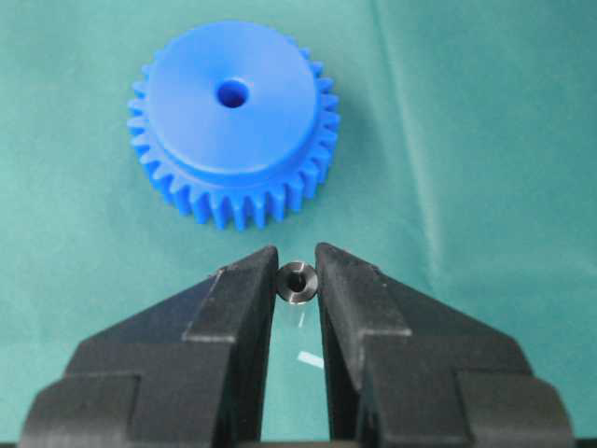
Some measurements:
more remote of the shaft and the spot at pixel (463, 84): The spot at pixel (463, 84)
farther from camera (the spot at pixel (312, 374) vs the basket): Basket not visible
